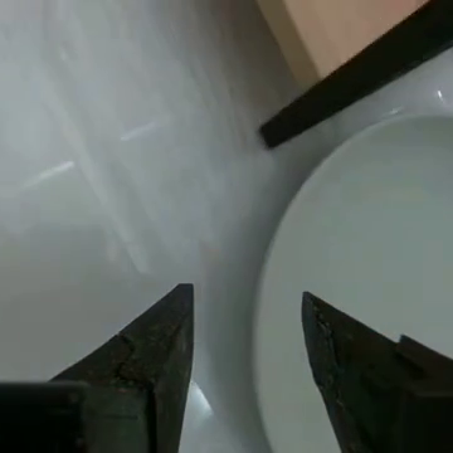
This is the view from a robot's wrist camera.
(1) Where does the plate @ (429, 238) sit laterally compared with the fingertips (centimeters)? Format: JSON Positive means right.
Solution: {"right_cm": 10.2}
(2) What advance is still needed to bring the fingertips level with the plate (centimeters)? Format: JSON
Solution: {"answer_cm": 9.2}
